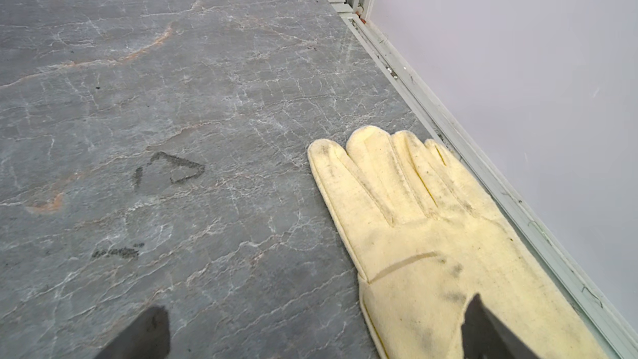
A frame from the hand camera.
Q: From the wrist camera, does the pale yellow glove at pixel 434,246 show up left or right of the gripper?
A: right
Q: Along the approach axis, how far is the pale yellow glove at pixel 434,246 ahead of the jaws in m?
A: 0.117 m
